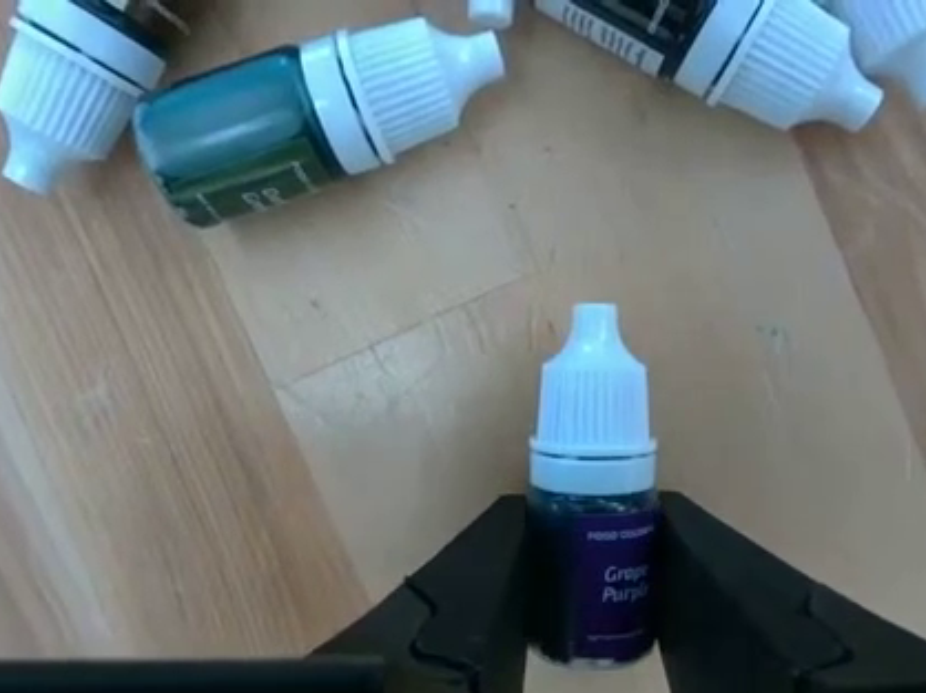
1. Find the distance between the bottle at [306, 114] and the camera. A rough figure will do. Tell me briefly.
9cm.
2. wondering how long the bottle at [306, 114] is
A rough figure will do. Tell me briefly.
Around 5cm long.
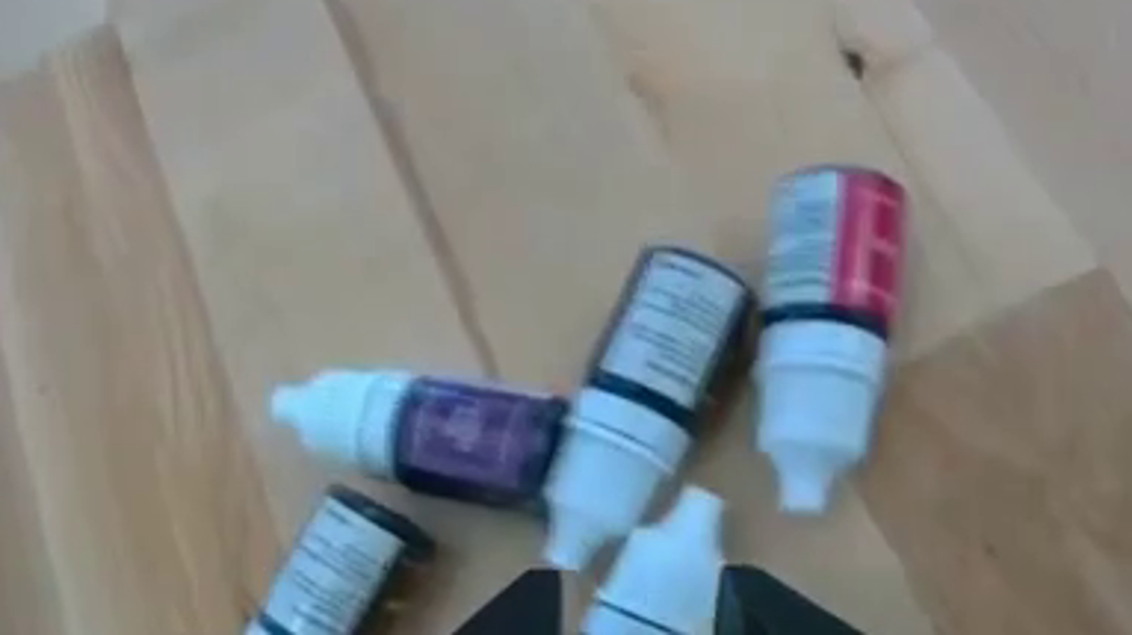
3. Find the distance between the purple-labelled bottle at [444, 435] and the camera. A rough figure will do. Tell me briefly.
14cm.
